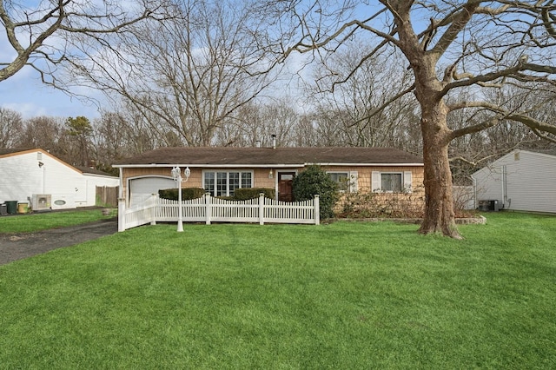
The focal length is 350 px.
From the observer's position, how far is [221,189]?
16.8 metres

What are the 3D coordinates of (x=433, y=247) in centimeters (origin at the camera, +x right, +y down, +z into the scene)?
(378, 151, 841)

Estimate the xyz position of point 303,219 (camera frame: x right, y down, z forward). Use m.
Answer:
(0.97, 1.29, 13.08)

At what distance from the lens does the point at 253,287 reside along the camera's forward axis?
5.30 meters

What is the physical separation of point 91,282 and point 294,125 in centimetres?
3379

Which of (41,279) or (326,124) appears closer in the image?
(41,279)

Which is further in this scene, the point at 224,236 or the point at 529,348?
the point at 224,236

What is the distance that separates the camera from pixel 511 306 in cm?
470

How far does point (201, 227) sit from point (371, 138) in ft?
78.1

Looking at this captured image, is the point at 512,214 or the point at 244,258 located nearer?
the point at 244,258

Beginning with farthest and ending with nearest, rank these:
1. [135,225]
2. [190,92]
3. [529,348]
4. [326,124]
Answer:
1. [326,124]
2. [190,92]
3. [135,225]
4. [529,348]

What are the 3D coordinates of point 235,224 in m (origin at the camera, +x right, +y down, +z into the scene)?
(-1.59, 1.49, 13.06)

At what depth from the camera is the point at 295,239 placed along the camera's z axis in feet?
31.1

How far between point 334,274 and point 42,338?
4200 millimetres

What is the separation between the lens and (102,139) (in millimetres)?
43562

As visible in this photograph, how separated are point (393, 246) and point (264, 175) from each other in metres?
9.04

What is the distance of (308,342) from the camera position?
367cm

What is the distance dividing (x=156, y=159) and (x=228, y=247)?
10345 millimetres

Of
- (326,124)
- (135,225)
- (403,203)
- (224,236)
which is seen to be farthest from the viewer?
(326,124)

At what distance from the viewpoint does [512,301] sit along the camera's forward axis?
4.85 meters

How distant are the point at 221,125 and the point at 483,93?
64.5 ft

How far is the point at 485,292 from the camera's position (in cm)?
523

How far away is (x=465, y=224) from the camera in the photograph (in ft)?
43.2
